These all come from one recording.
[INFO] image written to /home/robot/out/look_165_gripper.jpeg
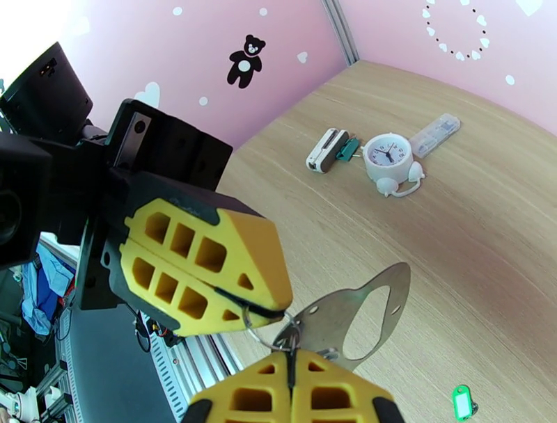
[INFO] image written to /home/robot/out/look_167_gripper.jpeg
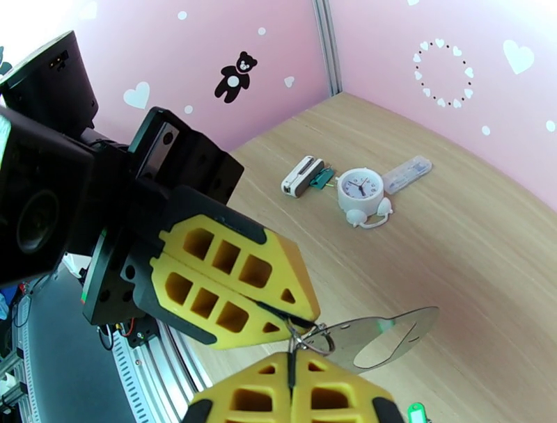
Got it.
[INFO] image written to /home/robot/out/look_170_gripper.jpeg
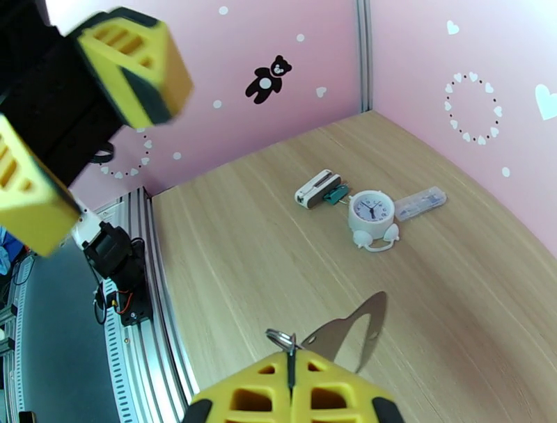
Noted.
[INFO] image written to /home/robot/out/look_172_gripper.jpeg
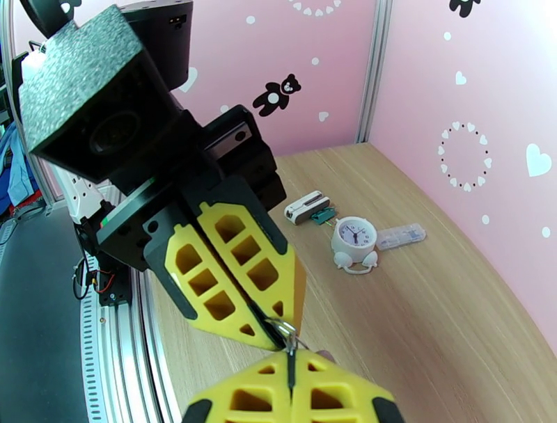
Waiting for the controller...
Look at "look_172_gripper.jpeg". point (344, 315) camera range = 0.470 m
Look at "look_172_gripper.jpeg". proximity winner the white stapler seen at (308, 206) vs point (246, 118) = point (246, 118)
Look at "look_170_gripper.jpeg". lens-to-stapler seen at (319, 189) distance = 0.584 m
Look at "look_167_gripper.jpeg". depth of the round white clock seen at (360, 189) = 0.521 m
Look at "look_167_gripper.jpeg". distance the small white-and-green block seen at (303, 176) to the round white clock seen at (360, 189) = 0.120 m
